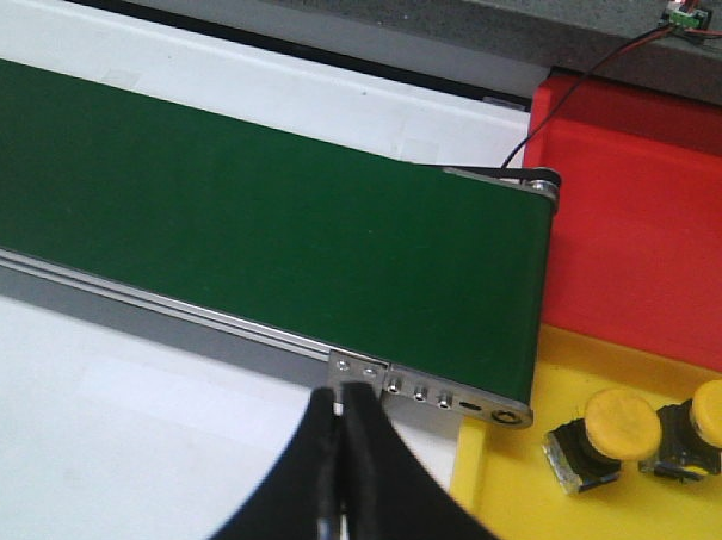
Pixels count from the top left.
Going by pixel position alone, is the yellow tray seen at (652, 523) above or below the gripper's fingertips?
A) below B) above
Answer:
A) below
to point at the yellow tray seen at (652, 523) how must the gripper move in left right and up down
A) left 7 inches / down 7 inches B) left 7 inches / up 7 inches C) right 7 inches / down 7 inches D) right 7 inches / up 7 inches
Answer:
C) right 7 inches / down 7 inches
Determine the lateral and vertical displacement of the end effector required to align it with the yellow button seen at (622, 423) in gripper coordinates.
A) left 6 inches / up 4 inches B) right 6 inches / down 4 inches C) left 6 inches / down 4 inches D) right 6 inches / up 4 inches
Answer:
B) right 6 inches / down 4 inches
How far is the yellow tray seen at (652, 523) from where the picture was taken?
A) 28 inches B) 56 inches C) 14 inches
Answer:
C) 14 inches
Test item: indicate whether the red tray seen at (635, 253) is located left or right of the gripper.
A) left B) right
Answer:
B) right
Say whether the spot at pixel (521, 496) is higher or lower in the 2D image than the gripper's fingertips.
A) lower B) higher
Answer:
A) lower
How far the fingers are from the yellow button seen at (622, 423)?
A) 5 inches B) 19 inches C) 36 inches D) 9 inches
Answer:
D) 9 inches
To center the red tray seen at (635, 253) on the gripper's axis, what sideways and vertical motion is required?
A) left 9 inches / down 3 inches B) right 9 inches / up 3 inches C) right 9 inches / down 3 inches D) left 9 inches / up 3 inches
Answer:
C) right 9 inches / down 3 inches
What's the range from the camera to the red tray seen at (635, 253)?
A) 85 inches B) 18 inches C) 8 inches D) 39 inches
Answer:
B) 18 inches
